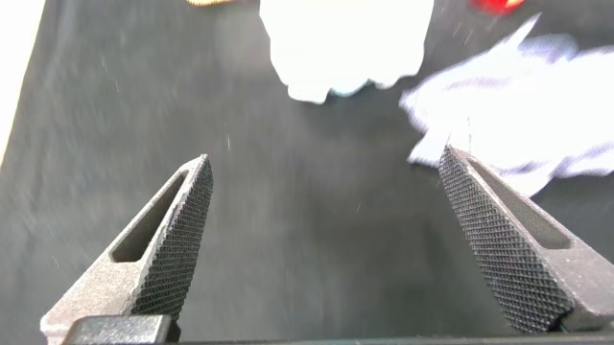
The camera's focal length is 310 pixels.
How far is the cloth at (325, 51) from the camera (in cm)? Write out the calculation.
Real size ≈ 12.1 cm
Edges: (271, 51), (423, 51)
Size in pixels = 423 - 271 = 152 px
Distance = focal length × real size / size in pixels = 310 × 12.1 / 152 = 24.7 cm
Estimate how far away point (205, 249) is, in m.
0.254
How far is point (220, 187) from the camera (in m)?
0.273
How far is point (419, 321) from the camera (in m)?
0.220
